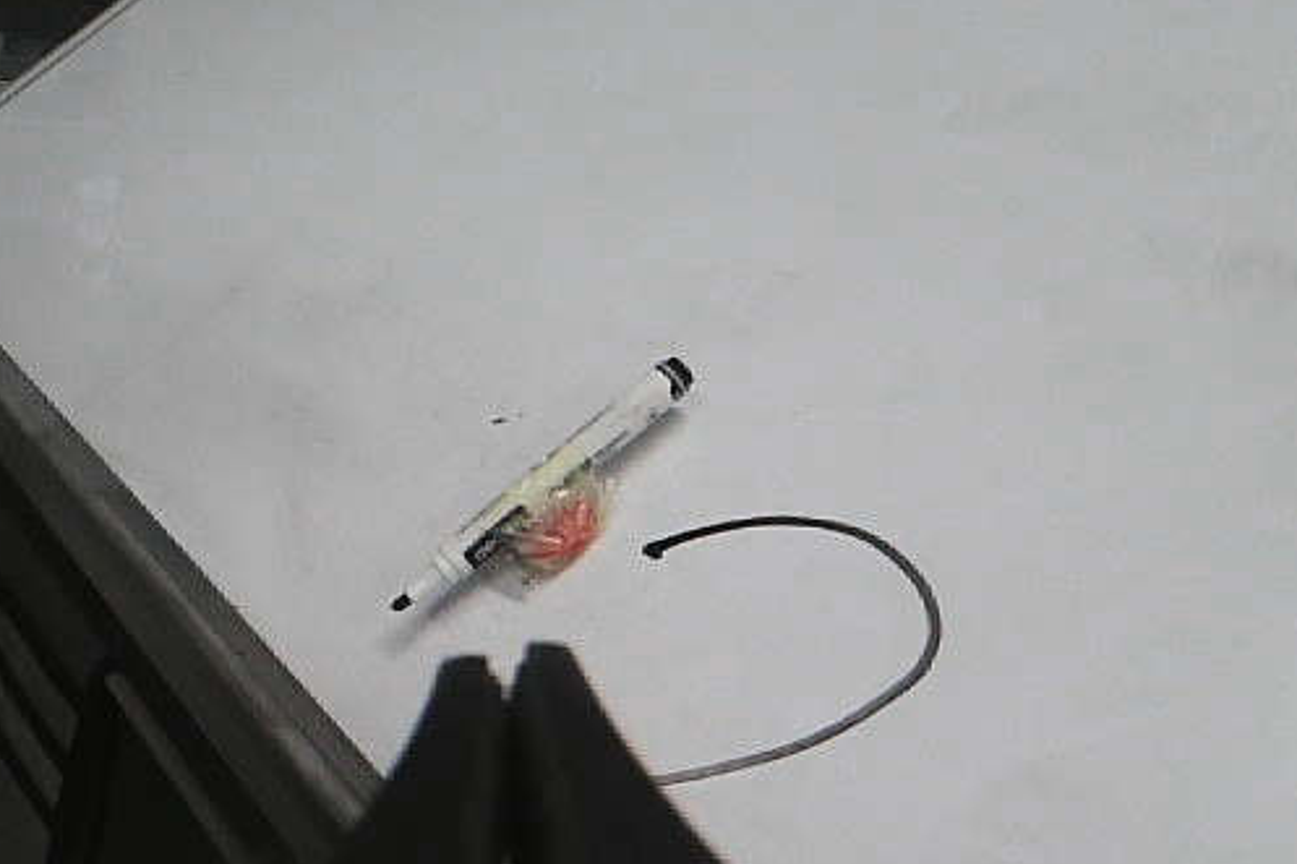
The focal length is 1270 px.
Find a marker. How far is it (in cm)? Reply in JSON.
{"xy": [619, 424], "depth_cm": 46.4}
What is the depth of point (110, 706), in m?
0.662
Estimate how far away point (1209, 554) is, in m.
0.365
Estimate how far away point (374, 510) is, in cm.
51.1
